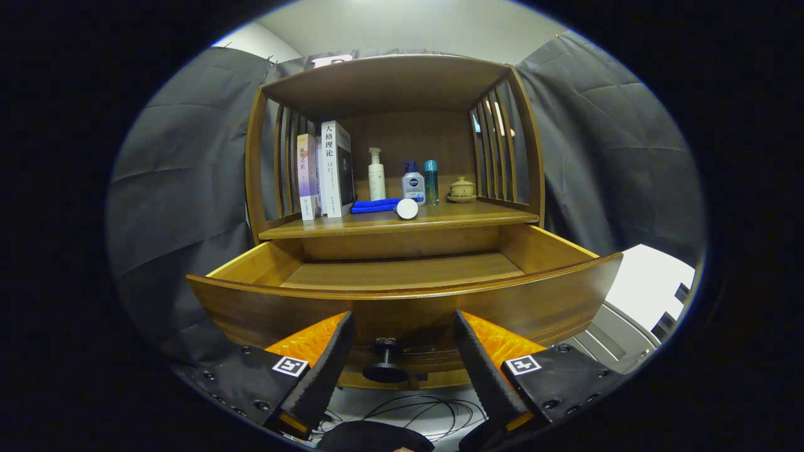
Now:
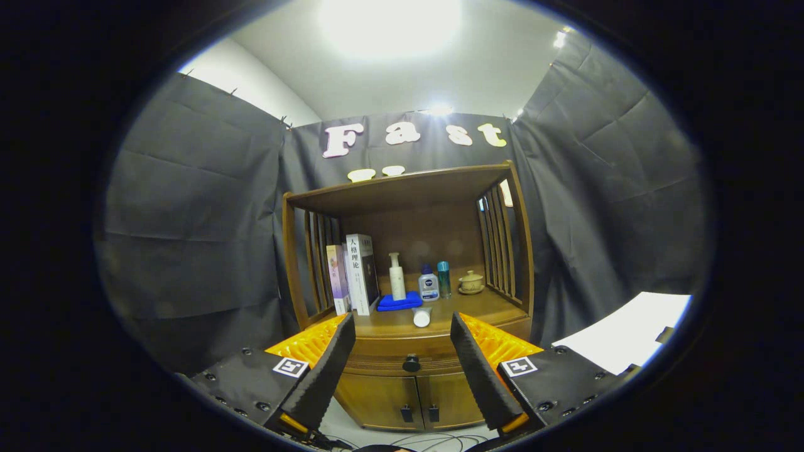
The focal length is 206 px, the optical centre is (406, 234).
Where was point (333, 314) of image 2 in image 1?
[298, 220]
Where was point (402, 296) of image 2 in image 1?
[381, 197]
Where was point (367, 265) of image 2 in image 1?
[342, 159]
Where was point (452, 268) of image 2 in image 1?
[441, 172]
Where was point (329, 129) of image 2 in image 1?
[316, 60]
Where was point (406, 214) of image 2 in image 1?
[391, 118]
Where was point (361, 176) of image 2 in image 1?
hidden
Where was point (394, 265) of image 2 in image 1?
[375, 162]
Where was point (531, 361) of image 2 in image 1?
on the gripper
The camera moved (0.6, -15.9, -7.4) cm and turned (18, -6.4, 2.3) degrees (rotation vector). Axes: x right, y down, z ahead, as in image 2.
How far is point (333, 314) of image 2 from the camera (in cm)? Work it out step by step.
Match in image 1: (298, 220)
Lens distortion: too large to triangulate
Estimated depth ≈ 56.0 cm
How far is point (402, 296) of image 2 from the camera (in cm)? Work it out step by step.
Match in image 1: (381, 197)
Lens distortion: too large to triangulate
Estimated depth ≈ 63.6 cm
